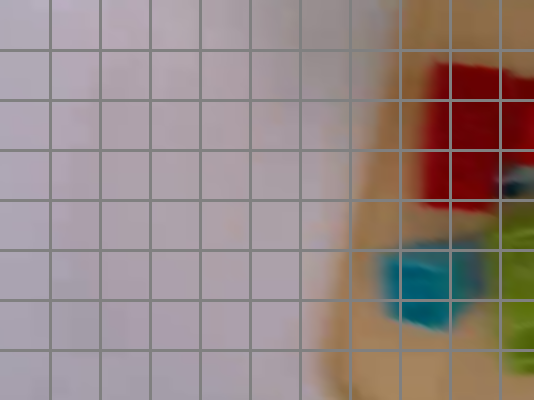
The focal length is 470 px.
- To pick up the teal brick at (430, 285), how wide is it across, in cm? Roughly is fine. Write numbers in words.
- Five centimetres
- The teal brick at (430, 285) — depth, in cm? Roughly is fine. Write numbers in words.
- Twenty-one centimetres
